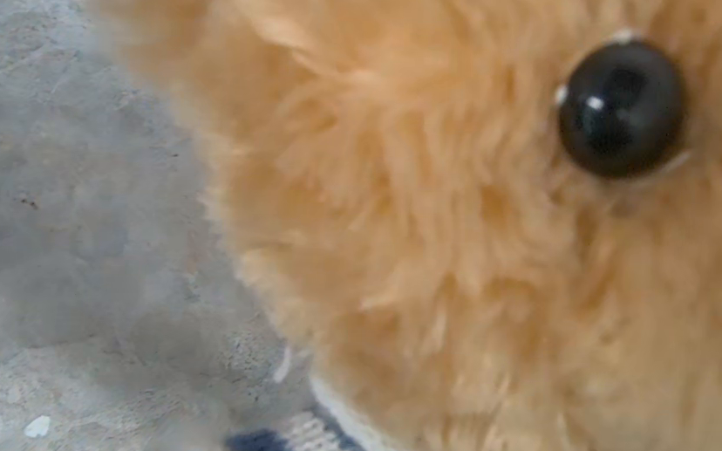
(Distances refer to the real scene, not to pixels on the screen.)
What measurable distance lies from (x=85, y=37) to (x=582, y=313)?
0.904 ft

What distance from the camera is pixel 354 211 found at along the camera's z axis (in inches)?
3.05

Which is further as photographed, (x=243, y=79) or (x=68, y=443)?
(x=68, y=443)

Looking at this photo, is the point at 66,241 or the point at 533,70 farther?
the point at 66,241

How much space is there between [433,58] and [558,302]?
0.031m

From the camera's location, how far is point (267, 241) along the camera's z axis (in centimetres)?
8.5

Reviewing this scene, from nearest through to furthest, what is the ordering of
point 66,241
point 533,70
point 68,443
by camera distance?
1. point 533,70
2. point 68,443
3. point 66,241

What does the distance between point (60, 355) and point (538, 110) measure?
21.8cm

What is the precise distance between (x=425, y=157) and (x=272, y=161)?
0.022 metres

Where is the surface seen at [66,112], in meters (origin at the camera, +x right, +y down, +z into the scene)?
(-0.122, -0.045, 0.271)

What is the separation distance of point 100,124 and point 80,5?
6.3cm

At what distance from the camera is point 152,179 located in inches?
9.76

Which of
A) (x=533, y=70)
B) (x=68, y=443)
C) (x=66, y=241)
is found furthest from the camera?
(x=66, y=241)

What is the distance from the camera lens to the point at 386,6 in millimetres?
70

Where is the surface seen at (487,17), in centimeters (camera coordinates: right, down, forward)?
(1.5, -2.2, 6.6)

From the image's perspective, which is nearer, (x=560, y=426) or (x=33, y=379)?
(x=560, y=426)

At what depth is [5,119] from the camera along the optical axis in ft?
0.916

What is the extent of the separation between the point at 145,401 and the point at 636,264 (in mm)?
193

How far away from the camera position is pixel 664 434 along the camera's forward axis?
0.214ft

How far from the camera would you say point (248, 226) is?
0.086 meters

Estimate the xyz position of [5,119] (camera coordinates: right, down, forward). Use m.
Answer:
(-0.150, -0.043, 0.279)

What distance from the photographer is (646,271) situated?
0.207 ft

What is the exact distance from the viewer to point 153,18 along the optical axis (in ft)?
0.318
